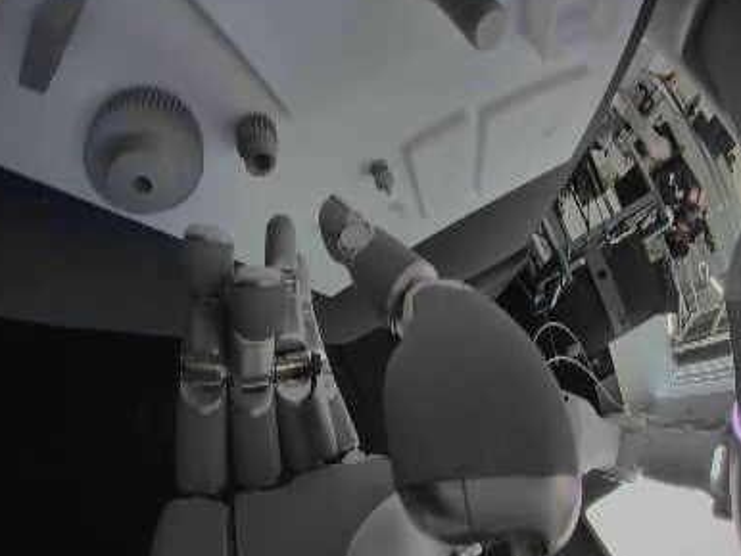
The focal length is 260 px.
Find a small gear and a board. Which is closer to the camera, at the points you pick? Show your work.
Small gear: pixel (258, 139), depth ≈ 10.8 cm
Board: pixel (315, 43), depth ≈ 8.3 cm
Depths: 8.3 < 10.8
Answer: board
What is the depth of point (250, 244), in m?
0.201
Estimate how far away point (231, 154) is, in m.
0.125
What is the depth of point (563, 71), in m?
0.130
